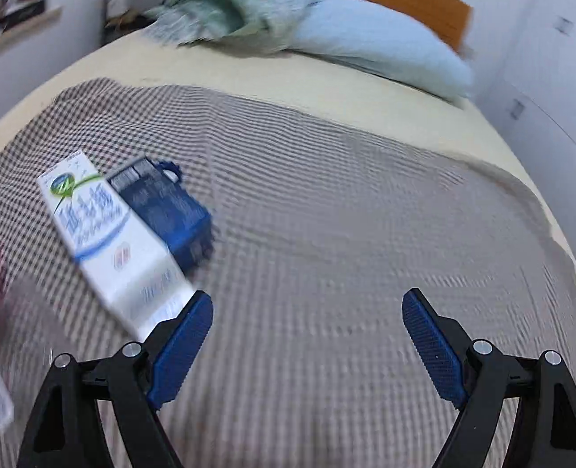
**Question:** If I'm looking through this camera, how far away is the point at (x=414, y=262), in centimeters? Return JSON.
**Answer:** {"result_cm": 36.0}

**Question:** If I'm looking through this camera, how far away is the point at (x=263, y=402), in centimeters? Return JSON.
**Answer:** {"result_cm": 21.4}

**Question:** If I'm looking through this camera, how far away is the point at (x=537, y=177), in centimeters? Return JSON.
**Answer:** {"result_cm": 104.4}

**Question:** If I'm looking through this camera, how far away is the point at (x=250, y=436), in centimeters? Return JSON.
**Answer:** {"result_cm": 19.1}

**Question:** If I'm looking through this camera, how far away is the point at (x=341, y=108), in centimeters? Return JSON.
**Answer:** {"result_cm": 62.3}

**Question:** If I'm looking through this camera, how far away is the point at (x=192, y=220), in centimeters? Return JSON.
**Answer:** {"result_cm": 24.1}

